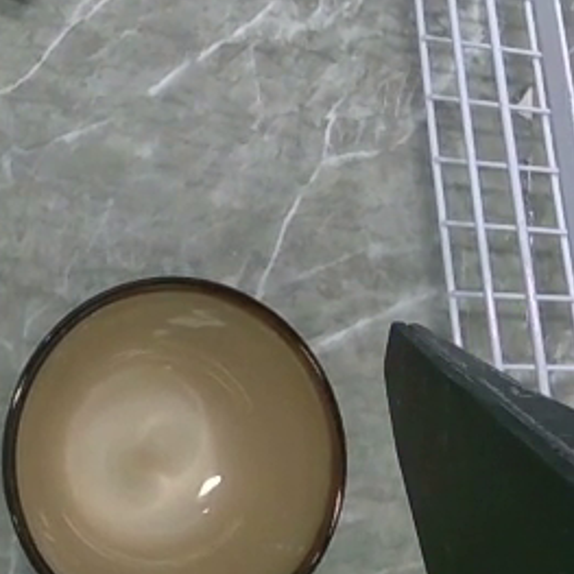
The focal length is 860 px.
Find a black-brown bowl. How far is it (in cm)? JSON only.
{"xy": [173, 461], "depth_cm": 32.2}
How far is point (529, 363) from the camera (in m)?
0.386
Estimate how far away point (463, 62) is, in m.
0.417
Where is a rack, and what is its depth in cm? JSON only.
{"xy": [570, 145], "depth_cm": 28.2}
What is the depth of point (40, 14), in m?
0.357
